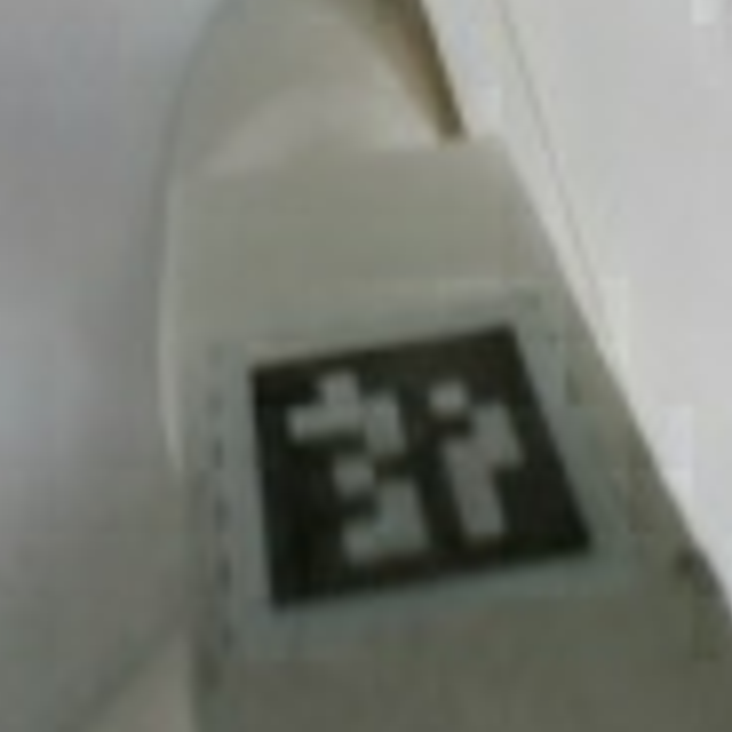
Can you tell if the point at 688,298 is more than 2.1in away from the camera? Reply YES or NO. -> YES
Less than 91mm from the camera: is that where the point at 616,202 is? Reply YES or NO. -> NO
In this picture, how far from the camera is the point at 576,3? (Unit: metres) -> It's about 0.122m away.
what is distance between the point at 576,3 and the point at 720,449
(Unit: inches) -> I'd say 1.3in.
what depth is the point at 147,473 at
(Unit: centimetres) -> Maybe 15.9cm.
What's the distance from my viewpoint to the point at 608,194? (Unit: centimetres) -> Roughly 12.8cm.
